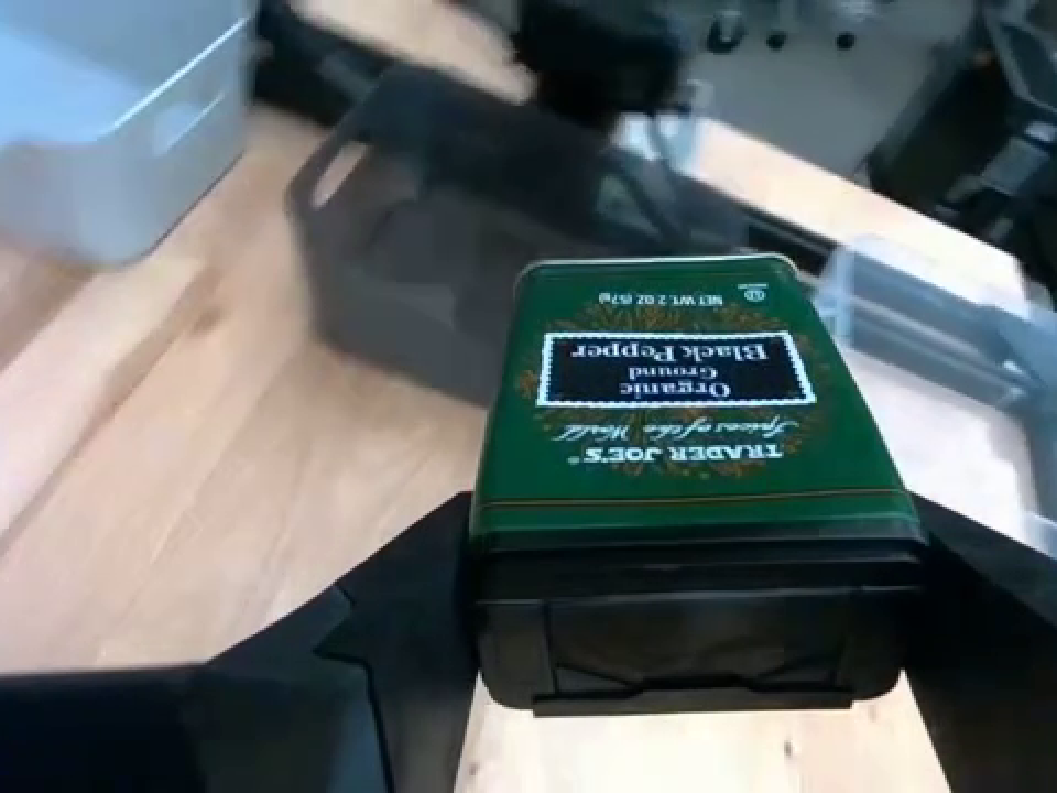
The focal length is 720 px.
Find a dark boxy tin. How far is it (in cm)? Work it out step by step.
Location: (699, 536)
Edge pixels: (477, 488), (897, 477)
Span in the image = √((897 − 477)² + (488 − 477)²) = 420 px
True span ≈ 5.3 cm
Distance from the camera = focal length × true span ÷ span in the image = 720 × 5.3 ÷ 420 = 9.1 cm
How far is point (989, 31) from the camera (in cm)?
188.1
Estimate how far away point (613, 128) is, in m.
0.382
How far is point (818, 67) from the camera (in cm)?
257.8
